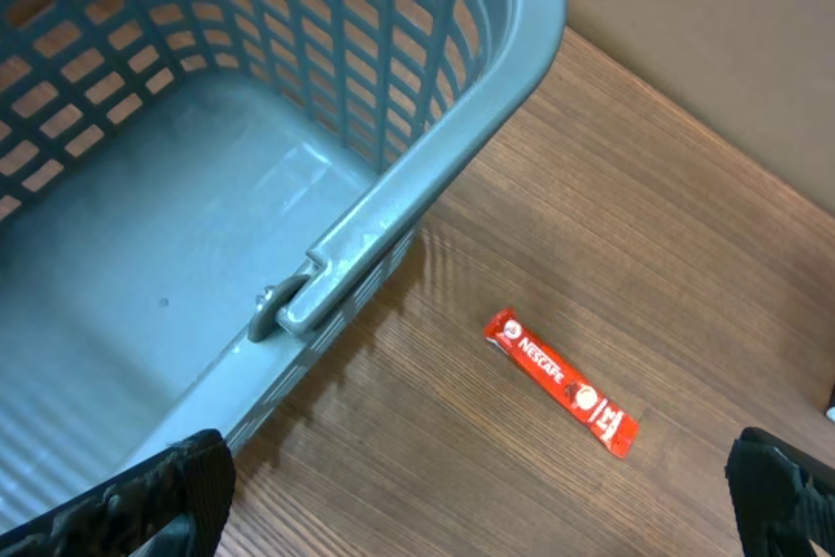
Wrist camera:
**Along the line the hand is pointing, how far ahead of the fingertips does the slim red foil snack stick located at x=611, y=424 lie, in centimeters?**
25.4 centimeters.

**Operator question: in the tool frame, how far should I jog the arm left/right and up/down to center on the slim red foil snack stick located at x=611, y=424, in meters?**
Right 0.108 meters and down 0.222 meters.

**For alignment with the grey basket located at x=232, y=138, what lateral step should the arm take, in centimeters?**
Left 20.9 centimeters.

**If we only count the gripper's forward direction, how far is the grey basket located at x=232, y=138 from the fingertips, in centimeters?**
35.5 centimeters.

